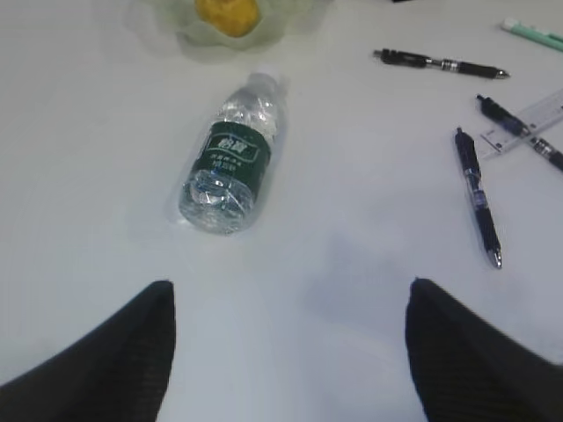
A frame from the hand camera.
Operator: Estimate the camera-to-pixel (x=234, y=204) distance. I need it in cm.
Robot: 35.0
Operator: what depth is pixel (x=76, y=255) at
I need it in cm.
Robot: 38.0
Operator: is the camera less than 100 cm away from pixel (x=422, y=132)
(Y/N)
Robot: Y
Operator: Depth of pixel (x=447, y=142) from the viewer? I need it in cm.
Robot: 42.8
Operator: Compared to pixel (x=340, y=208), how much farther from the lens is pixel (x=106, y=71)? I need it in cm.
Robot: 10.0
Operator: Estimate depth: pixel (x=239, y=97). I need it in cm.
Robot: 40.0
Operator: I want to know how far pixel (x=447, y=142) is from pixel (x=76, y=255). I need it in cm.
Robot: 36.0
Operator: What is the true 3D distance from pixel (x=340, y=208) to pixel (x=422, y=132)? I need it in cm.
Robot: 12.3
